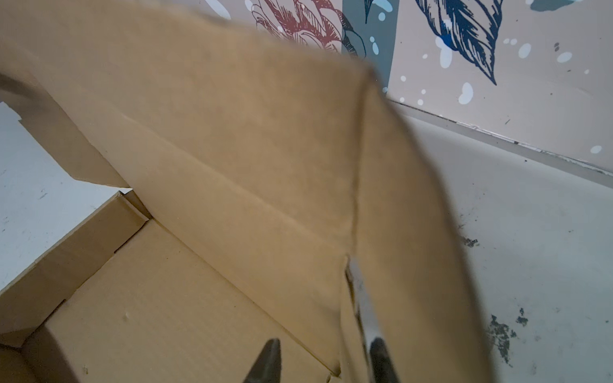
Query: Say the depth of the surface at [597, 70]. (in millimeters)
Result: 267 mm
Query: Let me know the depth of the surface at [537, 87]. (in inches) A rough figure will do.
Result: 12 in
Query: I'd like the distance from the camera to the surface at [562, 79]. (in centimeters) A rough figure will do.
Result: 29 cm
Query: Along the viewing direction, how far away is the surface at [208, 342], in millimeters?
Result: 257 mm
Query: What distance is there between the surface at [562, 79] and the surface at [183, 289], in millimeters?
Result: 468 mm
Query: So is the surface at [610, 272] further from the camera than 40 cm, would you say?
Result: no
